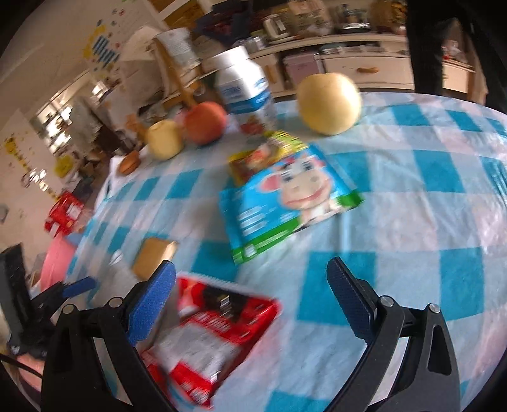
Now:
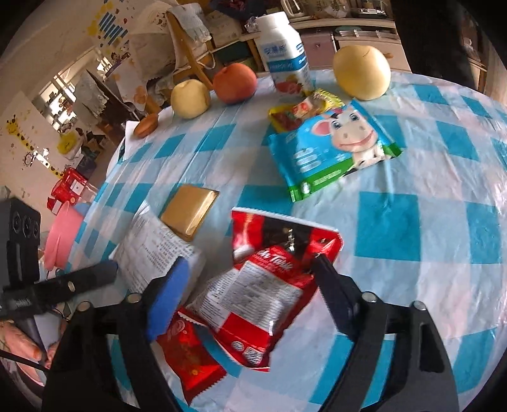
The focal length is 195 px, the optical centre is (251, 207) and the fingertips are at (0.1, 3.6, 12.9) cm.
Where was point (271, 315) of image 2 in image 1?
[215, 365]
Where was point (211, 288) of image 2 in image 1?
[162, 340]
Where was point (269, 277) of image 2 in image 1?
[211, 334]
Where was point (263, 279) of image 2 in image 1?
[206, 336]
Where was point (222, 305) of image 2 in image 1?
[173, 353]
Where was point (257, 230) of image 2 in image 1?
[197, 295]
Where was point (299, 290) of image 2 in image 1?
[238, 347]
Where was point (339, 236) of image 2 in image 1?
[276, 303]
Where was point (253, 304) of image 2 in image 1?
[199, 354]
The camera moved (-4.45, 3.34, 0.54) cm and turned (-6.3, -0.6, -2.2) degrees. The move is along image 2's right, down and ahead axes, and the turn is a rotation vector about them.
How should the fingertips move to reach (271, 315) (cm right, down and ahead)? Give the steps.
Same point in image 1: (215, 365)
Lens distortion: too large to triangulate
Depth ≈ 11.3 cm
Right of the camera ≈ 1.4 cm
Down from the camera ≈ 7.1 cm
Offset = (right, down, depth) − fingertips = (1.4, 7.1, 11.3) − (0.1, 3.6, 12.9) = (1.3, 3.5, -1.6) cm
Is that point where the fingertips would close? no
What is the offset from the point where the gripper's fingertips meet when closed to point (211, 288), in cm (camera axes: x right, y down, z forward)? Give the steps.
Same point in image 1: (162, 340)
Lens distortion: too large to triangulate
Depth ≈ 12.3 cm
Right of the camera ≈ -2.7 cm
Down from the camera ≈ 5.6 cm
Offset = (right, down, depth) − fingertips = (-2.7, 5.6, 12.3) − (0.1, 3.6, 12.9) = (-2.8, 2.0, -0.6) cm
Is that point where the fingertips would close? maybe
